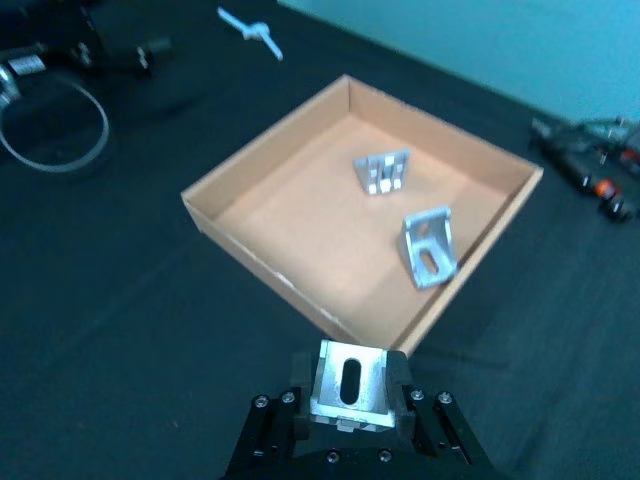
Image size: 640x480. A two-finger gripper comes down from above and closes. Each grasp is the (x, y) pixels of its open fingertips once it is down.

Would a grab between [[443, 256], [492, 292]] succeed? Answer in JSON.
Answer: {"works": true}

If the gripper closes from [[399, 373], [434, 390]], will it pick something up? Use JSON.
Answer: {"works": false, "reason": "finger_hits_object"}

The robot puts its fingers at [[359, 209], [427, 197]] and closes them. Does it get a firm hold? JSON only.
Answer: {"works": false, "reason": "misses"}

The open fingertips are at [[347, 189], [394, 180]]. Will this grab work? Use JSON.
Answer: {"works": false, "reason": "finger_hits_object"}

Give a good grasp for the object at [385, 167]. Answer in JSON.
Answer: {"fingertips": [[336, 184], [425, 166]]}

